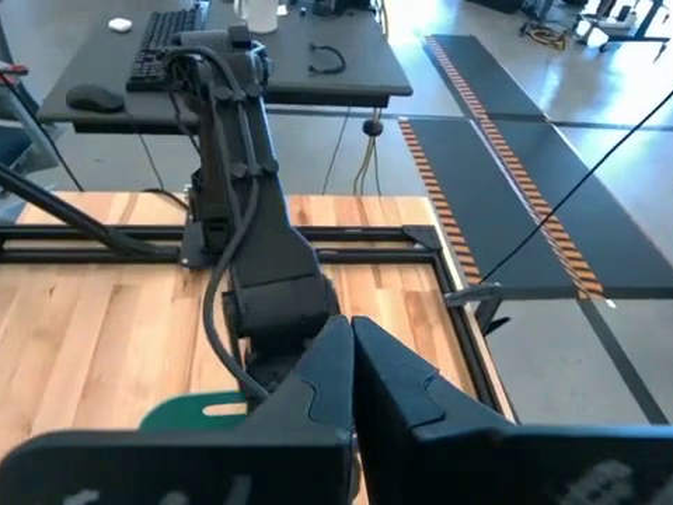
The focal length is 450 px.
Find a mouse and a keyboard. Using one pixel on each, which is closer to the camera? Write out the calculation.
Mouse: pixel (90, 97), depth ≈ 94.2 cm
Keyboard: pixel (174, 21), depth ≈ 122.9 cm
Comparison: 94.2 < 122.9
Closer: mouse
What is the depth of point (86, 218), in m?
0.683
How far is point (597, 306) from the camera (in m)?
1.915
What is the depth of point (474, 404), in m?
0.064
